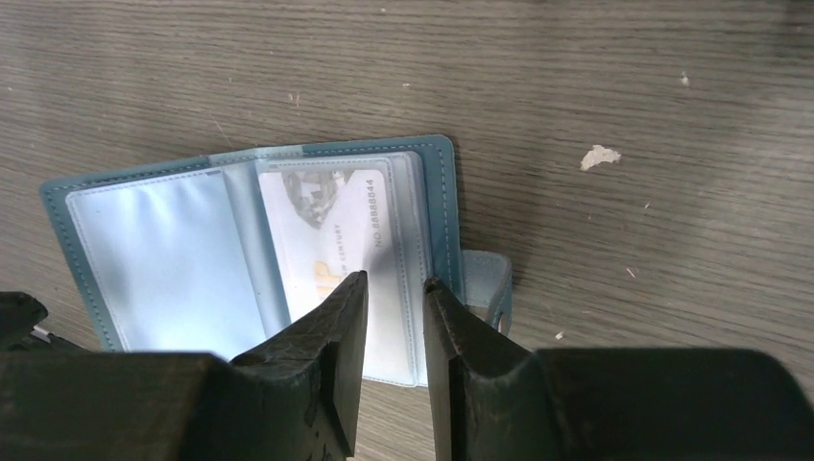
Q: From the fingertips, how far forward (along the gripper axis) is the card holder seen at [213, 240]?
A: 2.0 cm
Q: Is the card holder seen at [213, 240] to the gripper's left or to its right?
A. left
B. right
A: A
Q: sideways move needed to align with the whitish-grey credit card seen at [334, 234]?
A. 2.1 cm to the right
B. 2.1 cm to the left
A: B
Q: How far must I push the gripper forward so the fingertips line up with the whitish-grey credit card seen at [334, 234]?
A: 1.6 cm
